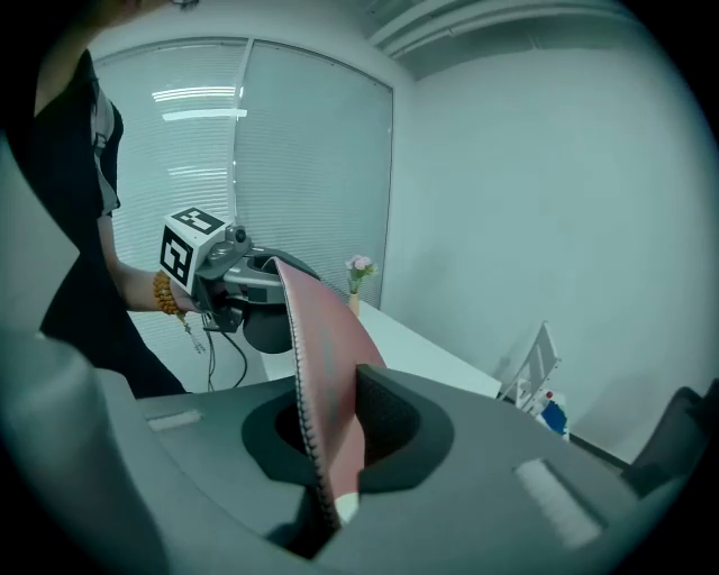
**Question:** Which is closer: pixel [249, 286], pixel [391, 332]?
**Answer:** Pixel [249, 286].

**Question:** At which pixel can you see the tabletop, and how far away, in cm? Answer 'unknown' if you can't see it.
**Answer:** [433, 353], 60.2 cm

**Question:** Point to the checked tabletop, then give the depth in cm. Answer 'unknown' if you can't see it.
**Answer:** unknown

